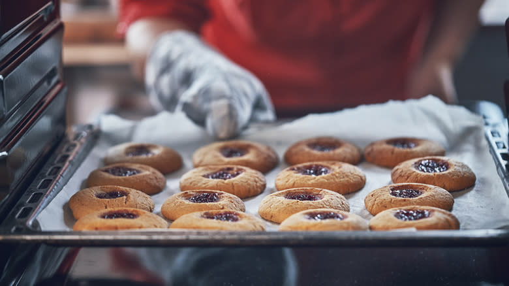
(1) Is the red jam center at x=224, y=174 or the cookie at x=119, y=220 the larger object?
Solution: the cookie
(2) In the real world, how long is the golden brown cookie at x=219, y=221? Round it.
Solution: 6 cm
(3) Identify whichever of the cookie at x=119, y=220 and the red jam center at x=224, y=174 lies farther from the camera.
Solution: the red jam center
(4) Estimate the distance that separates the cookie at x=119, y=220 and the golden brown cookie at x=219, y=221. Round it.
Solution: 7 cm
